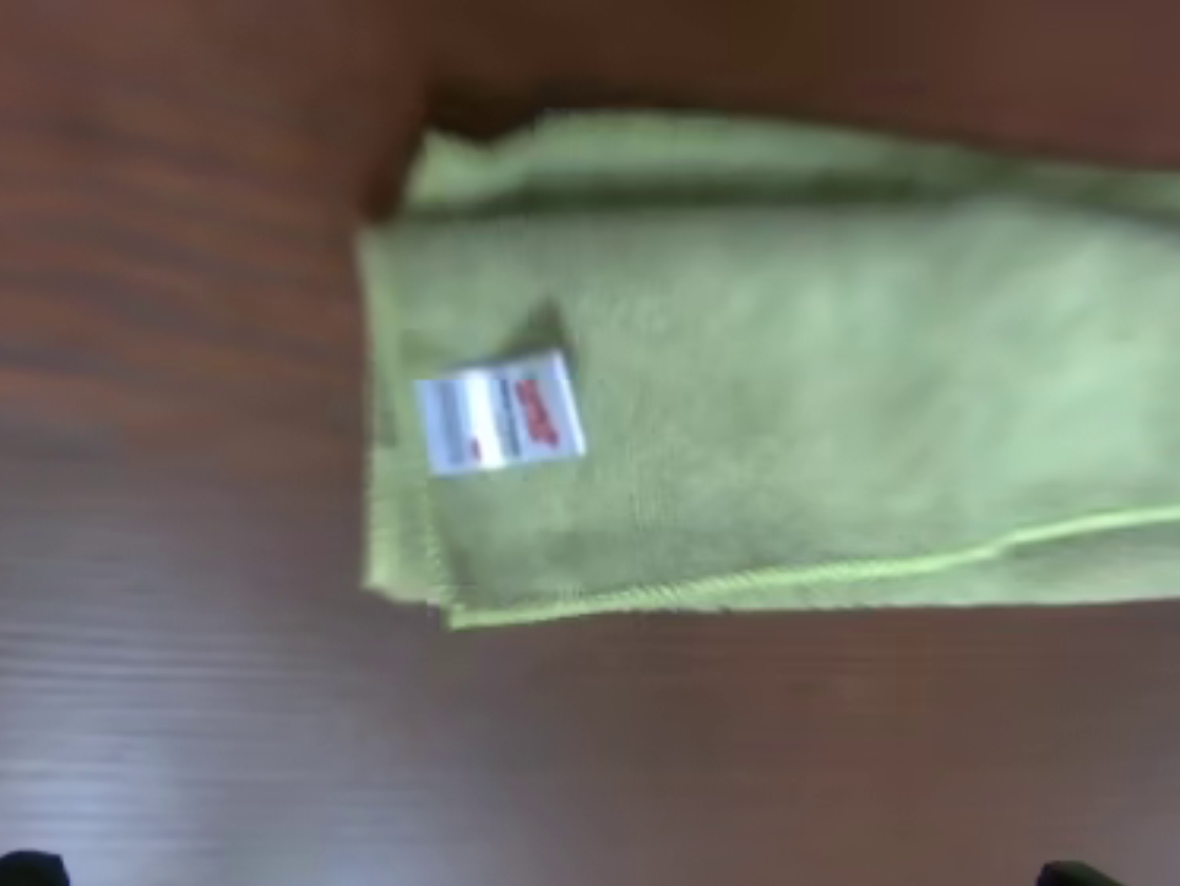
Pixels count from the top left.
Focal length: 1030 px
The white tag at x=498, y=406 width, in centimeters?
About 2.2 centimeters

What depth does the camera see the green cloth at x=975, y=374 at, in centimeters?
About 25.6 centimeters

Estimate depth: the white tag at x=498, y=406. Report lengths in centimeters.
About 22.2 centimeters

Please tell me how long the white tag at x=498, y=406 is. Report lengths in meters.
About 0.033 meters

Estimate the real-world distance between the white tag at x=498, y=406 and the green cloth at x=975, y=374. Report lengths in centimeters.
About 12.3 centimeters

